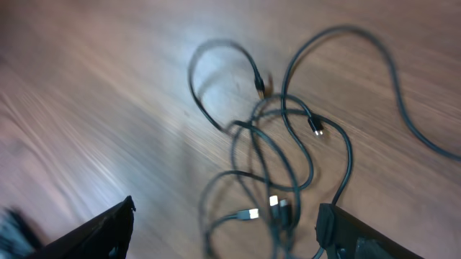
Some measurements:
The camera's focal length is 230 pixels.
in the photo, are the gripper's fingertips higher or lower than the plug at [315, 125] The gripper's fingertips are lower in the photo.
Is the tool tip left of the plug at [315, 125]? Yes
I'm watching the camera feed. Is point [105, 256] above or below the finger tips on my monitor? Point [105, 256] appears below the finger tips in the frame.
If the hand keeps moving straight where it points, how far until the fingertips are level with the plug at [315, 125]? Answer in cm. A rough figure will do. 23 cm or so.
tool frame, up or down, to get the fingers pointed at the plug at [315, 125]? Go down.
